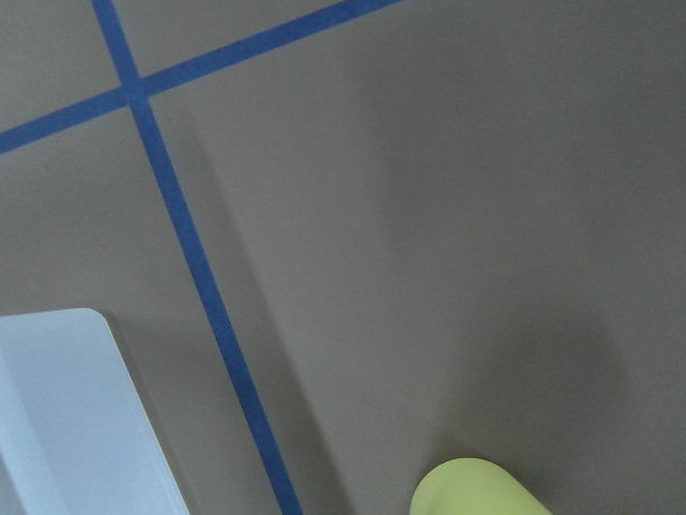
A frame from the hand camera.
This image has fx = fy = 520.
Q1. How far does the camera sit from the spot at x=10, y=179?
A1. 0.257 meters

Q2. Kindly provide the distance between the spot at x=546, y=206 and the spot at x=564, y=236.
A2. 0.017 meters

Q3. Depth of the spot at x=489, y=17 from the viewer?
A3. 0.250 meters

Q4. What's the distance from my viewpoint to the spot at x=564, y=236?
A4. 0.254 meters

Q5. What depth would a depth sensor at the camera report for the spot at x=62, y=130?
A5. 0.255 meters

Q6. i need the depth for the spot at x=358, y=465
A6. 0.259 meters

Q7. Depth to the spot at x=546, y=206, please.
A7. 0.253 meters

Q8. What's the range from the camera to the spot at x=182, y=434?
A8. 0.260 meters

